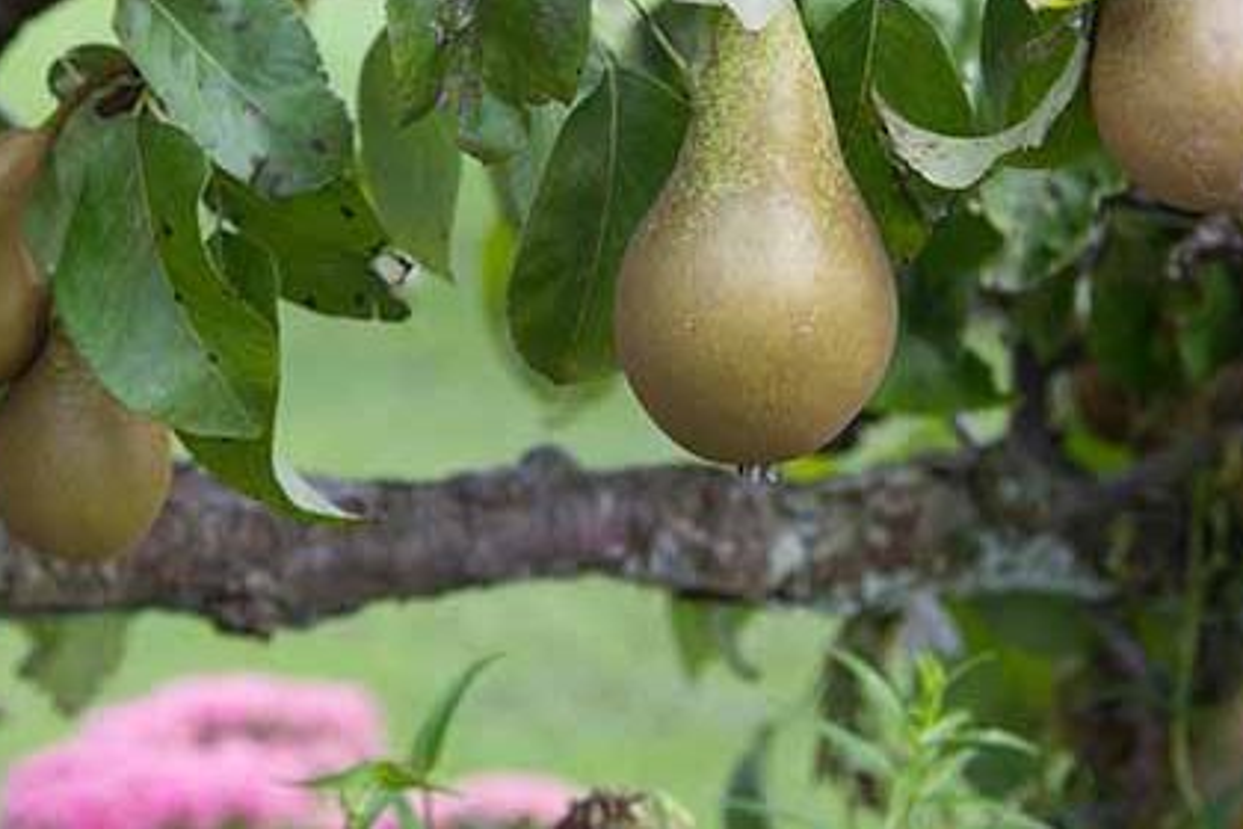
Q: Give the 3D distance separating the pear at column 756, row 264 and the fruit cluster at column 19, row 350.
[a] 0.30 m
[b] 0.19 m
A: [a]
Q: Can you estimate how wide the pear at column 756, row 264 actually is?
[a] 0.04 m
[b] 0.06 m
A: [b]
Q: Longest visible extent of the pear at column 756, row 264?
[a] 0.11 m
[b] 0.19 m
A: [a]
